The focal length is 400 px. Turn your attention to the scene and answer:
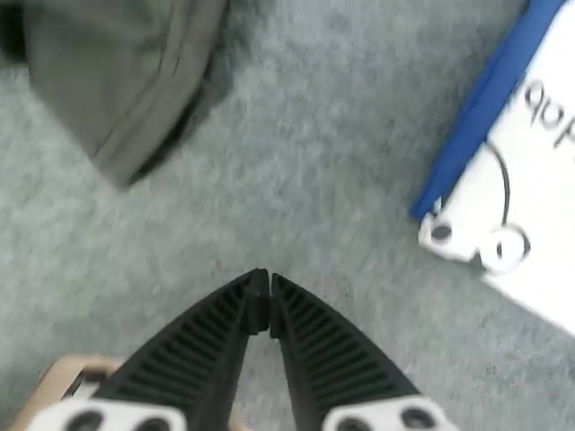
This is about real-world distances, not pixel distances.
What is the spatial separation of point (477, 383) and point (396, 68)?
0.677ft

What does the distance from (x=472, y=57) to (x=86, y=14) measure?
0.656 ft

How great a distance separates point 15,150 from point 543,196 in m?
0.274

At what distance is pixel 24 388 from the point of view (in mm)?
230

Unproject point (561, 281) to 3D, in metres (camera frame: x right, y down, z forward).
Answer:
(0.149, 0.037, 0.227)

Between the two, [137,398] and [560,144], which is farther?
[560,144]

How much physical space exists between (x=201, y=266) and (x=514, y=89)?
7.47 inches

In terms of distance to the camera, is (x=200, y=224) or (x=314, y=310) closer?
(x=314, y=310)

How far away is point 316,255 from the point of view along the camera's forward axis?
0.774ft

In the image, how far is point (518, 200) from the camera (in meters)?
0.214

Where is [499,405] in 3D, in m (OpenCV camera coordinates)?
(0.137, 0.127, 0.273)

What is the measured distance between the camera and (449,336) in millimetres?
258

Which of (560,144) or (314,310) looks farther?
(560,144)

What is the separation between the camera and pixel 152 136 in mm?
212

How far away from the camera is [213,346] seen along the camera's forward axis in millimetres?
97

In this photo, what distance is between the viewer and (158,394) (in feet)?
0.264

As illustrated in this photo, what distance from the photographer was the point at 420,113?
0.741 feet

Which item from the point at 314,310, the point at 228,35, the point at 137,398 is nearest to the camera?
the point at 137,398

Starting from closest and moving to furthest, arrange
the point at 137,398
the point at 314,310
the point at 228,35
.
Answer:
1. the point at 137,398
2. the point at 314,310
3. the point at 228,35

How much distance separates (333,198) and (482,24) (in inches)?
4.85

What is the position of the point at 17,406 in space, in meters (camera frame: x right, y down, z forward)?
(-0.161, 0.110, 0.232)

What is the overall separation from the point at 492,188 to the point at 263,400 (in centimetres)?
18.1

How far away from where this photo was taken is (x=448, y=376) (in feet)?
0.864
